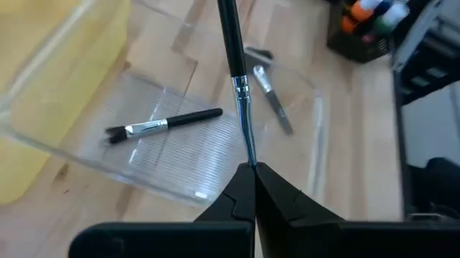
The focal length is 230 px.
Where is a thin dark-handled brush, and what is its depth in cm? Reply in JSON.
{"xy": [138, 130], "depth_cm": 27.4}
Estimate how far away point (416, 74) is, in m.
0.587
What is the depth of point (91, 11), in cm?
20.7
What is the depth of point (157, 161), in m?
0.269
